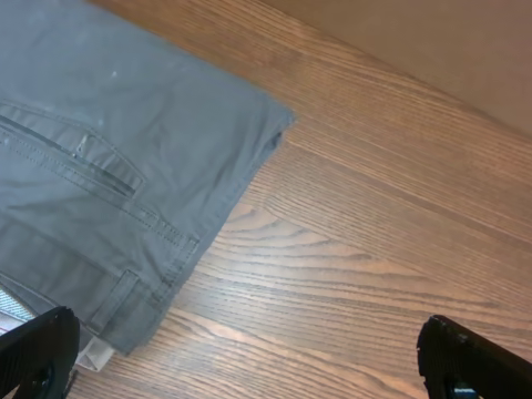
Input: What is the projected distance from the fingertips to the shorts near (85,166) along the approach direction?
Output: 204 millimetres more.
Input: Operator question: is the shorts near (85,166) on the right of the gripper? (yes/no)
Output: No
